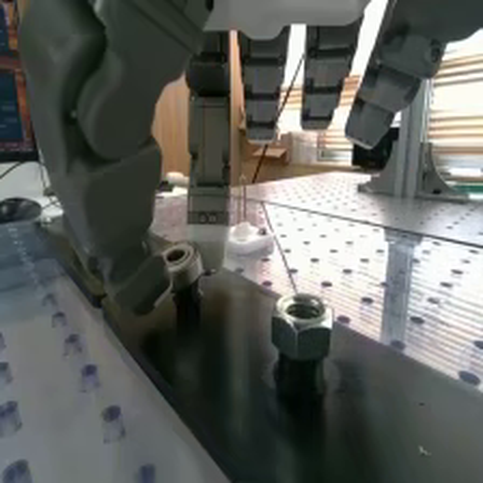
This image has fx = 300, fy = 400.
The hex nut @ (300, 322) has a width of 18 millimeters.
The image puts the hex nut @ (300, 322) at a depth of 87 millimeters.
